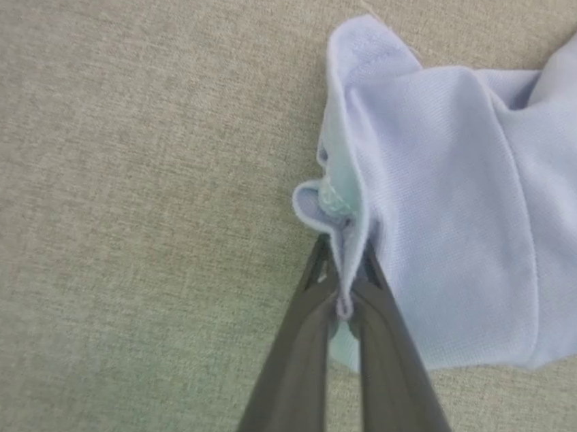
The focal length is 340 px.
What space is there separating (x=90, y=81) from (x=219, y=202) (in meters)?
0.063

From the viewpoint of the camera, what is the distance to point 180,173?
12.4 centimetres

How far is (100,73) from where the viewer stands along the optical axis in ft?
0.415

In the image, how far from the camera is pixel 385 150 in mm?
123

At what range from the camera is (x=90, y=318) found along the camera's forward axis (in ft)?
0.388

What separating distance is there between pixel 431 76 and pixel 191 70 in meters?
0.091

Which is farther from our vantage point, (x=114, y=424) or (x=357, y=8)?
(x=357, y=8)

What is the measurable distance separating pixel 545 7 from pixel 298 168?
6.33 inches

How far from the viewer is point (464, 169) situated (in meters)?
0.113

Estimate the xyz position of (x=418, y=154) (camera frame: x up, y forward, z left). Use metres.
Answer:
(0.024, 0.121, -0.050)

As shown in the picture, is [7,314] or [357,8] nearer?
[7,314]

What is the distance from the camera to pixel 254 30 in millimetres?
133

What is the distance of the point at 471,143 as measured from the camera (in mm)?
113

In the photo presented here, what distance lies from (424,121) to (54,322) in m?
0.148

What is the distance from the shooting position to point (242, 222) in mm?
124

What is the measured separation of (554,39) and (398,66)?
0.098 meters

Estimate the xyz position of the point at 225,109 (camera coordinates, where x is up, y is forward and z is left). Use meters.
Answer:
(0.040, 0.128, 0.023)

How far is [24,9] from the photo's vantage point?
0.129 meters

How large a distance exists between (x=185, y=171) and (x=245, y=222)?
0.028 m

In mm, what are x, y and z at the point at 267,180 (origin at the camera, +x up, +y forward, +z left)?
(14, 127, 8)
